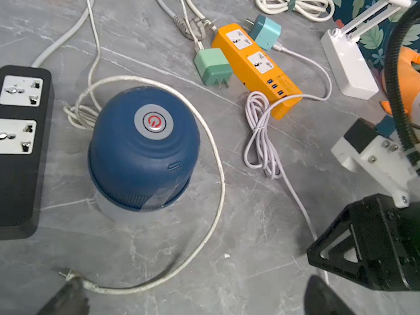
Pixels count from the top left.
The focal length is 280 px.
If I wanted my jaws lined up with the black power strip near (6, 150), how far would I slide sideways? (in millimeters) left 169 millimeters
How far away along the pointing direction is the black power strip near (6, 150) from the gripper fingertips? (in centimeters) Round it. 15 centimeters
